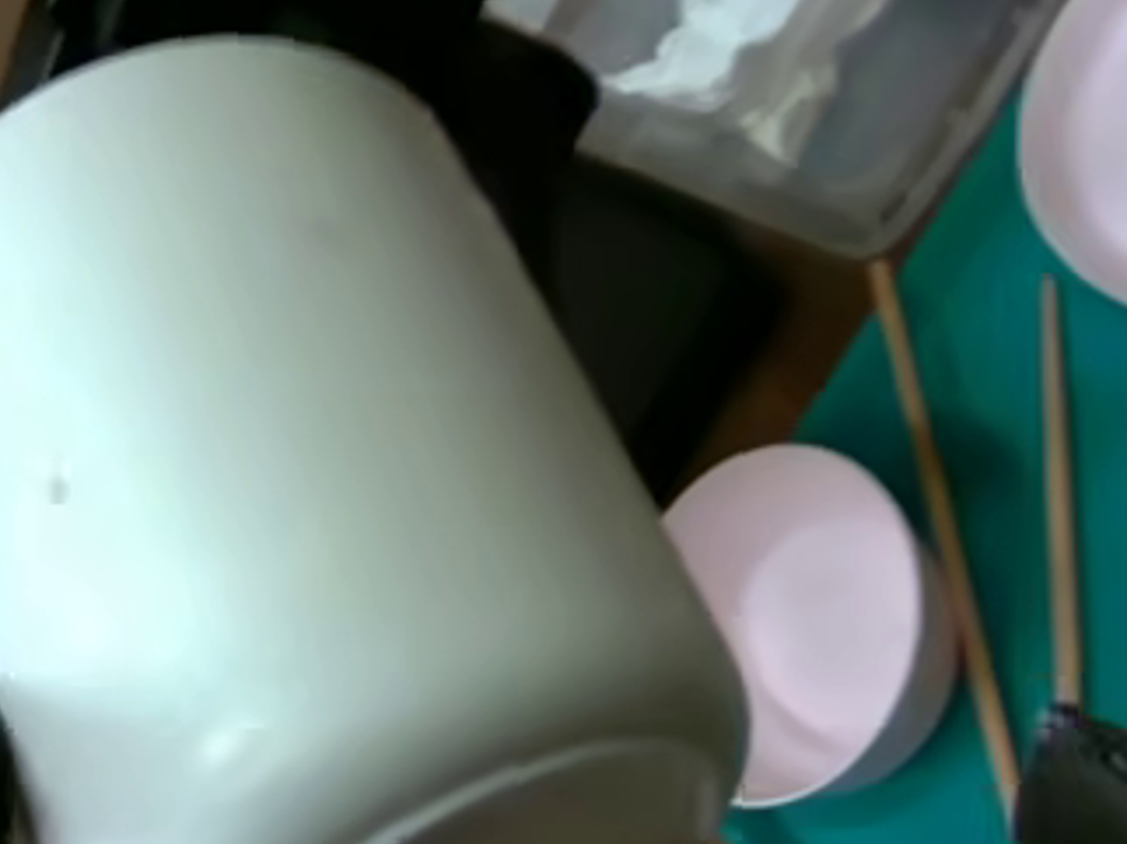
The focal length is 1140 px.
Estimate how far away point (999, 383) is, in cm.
39.4
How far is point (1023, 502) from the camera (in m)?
0.37
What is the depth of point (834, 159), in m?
0.43
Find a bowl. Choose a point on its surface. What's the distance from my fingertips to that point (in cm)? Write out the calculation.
Where the fingertips would meet: pixel (505, 762), depth ≈ 9.5 cm
Bowl: pixel (803, 555), depth ≈ 41.2 cm
Ahead = object depth - fingertip depth = 41.2 - 9.5 = 31.7 cm
Right of the fingertips ≈ 10.7 cm
Down from the fingertips ≈ 4.1 cm
Total distance = √(ahead² + right² + down²) = √(31.7² + 10.7² + 4.1²) = 33.7 cm
